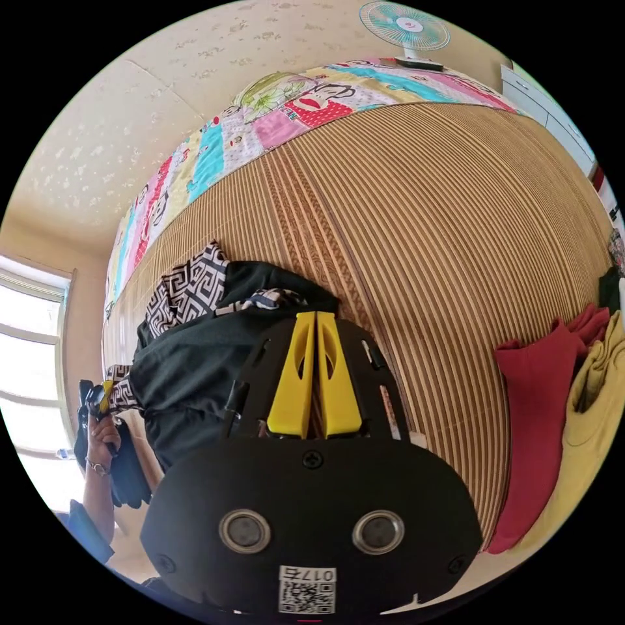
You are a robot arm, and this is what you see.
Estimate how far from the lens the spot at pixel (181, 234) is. It's 32 centimetres away.
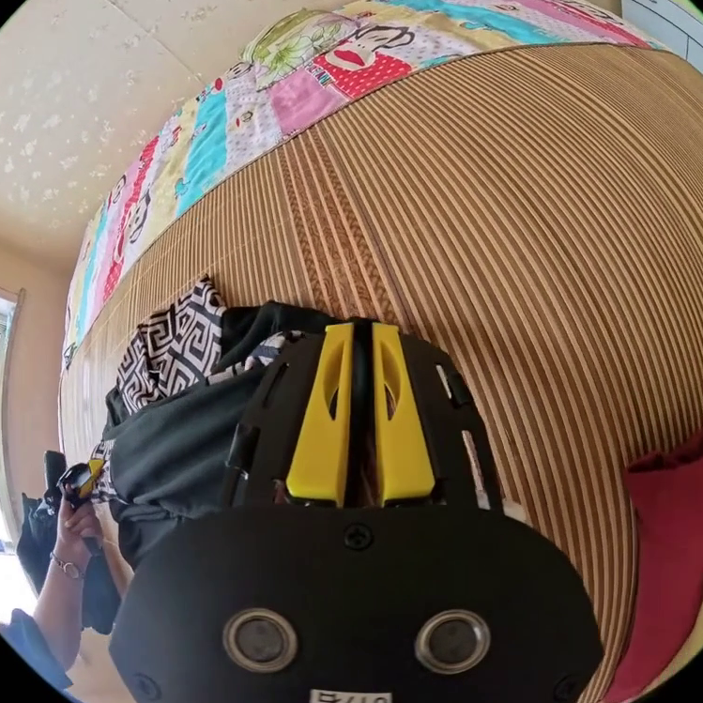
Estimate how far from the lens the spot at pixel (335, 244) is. It's 22 centimetres away.
